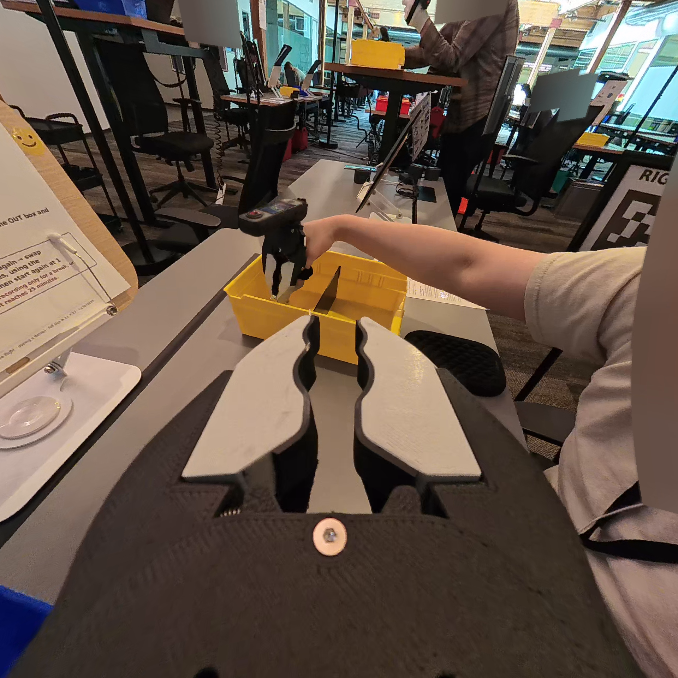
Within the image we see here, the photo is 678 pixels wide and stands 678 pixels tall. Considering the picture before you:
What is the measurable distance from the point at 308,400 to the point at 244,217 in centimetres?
40.8

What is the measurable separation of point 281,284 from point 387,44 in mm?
1783

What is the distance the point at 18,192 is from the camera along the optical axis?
0.925 feet

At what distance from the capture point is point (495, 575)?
4.5cm

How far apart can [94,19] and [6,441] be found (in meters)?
2.325

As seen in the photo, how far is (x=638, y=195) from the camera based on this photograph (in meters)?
0.636

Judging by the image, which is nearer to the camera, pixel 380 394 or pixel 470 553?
pixel 470 553

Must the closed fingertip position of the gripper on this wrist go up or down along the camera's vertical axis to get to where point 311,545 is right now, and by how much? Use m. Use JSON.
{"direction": "down", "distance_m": 0.045}

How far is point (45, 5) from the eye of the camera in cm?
116.1

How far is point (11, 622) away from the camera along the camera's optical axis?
7.93 inches

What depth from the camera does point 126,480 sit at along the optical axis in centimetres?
6.3

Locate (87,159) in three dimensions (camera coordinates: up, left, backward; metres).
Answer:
(2.233, 3.124, -3.537)

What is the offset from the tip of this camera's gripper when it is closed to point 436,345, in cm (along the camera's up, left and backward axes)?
(-2.2, -18.4, -39.3)

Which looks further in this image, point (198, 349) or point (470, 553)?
point (198, 349)

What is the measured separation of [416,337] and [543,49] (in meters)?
7.227

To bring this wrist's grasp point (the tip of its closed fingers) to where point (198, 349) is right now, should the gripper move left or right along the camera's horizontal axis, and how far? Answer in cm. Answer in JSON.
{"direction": "left", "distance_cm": 24.5}

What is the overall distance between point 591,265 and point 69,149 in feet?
18.722

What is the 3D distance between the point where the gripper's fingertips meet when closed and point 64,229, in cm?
36.8

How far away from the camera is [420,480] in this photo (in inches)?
2.48

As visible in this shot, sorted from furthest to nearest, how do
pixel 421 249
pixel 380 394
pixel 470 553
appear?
pixel 421 249, pixel 380 394, pixel 470 553

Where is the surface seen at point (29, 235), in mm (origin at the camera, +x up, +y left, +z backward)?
(105, 314, -289)

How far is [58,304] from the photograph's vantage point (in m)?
0.305

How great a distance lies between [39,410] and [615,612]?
0.731 meters

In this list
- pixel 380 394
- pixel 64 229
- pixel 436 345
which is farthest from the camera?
pixel 436 345

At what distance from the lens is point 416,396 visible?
0.084 meters

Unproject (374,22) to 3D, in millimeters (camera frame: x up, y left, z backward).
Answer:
(5430, -602, -4874)
